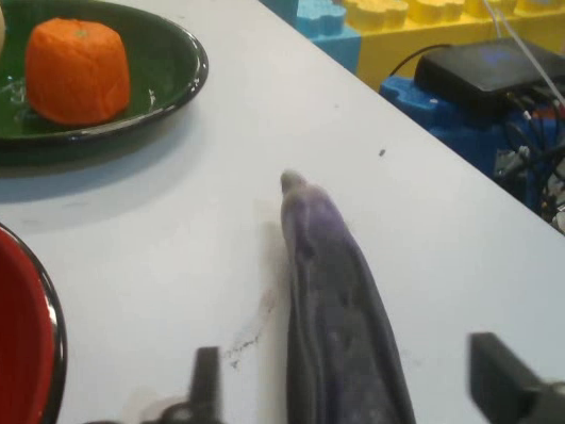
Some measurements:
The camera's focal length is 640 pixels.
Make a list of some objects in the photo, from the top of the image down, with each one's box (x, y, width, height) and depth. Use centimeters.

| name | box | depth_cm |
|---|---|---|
| blue toy block | [295, 0, 66, 74] | 121.1 |
| yellow toy block | [345, 0, 220, 89] | 128.8 |
| orange fruit | [26, 18, 104, 107] | 37.4 |
| blue toy block | [380, 77, 175, 100] | 97.7 |

